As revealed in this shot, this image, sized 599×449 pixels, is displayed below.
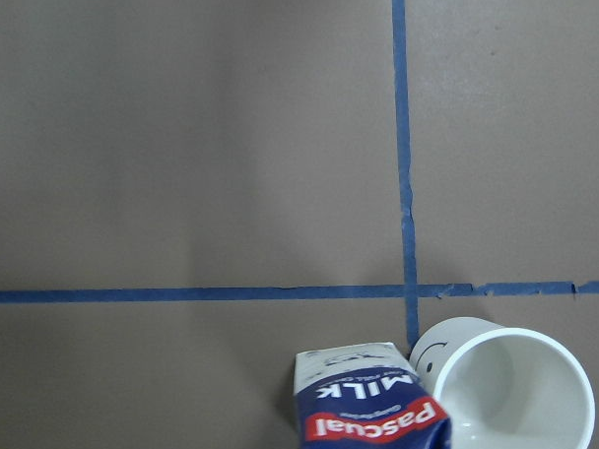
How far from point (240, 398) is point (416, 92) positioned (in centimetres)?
29.0

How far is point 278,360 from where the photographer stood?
0.366 metres

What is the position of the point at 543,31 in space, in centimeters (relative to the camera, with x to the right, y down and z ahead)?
(20.7, -16.5, 38.6)

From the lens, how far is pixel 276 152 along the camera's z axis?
1.235 ft

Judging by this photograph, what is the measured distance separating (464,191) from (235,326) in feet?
0.717

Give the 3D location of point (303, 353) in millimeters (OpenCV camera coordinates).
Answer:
(3, 101, 354)

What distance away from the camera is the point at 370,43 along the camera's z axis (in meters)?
0.383

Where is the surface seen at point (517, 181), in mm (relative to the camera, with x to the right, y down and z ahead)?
(182, -36, 380)

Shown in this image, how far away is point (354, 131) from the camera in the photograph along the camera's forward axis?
0.379 metres

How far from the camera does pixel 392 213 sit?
1.234ft

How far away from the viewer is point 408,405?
0.235 metres

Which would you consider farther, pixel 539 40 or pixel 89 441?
pixel 539 40

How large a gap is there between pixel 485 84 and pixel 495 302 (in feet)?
0.602

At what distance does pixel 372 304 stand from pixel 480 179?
0.452 ft

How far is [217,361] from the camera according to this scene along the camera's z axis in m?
0.366

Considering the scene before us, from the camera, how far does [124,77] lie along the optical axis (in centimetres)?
37.7

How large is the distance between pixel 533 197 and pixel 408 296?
0.135 metres

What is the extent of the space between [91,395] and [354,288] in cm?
22.7

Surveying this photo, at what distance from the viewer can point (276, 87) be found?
37.9 cm
